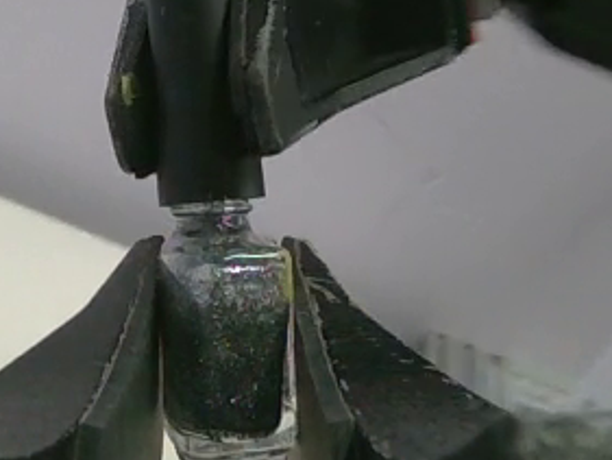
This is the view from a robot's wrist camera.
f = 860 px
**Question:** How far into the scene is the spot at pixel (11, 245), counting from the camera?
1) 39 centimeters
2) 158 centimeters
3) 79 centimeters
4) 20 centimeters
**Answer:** 3

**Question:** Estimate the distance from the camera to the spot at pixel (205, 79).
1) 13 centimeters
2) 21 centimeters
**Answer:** 1

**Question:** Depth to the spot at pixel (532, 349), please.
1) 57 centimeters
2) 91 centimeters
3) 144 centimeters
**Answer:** 2

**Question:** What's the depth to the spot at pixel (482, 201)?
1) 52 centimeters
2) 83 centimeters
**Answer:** 2

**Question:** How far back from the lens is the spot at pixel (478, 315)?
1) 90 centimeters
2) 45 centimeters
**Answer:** 1

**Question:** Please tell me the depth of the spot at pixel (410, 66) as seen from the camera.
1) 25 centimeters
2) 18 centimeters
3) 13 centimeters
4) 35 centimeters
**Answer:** 2

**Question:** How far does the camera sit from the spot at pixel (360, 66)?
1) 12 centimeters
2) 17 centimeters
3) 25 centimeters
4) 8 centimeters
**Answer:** 2

